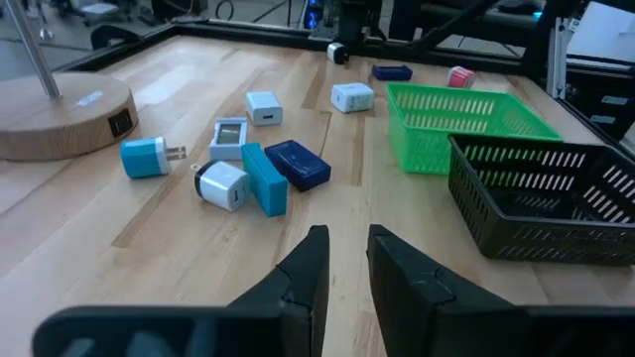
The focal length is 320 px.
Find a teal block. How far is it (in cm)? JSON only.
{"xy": [263, 178], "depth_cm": 24.8}
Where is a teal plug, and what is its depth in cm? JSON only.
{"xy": [144, 157], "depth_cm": 27.4}
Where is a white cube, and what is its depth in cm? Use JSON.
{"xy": [223, 185], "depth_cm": 24.6}
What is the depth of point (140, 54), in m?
0.553
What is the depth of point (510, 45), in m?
0.818
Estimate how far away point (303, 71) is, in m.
0.546
